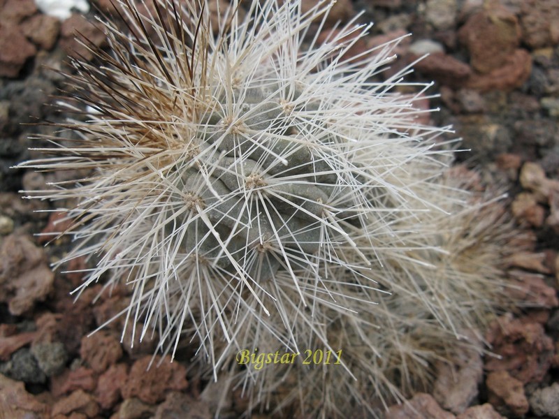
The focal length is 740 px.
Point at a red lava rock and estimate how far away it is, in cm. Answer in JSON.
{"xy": [460, 378], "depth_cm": 20.2}
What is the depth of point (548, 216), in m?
0.230
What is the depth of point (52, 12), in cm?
24.8
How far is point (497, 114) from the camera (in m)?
0.248
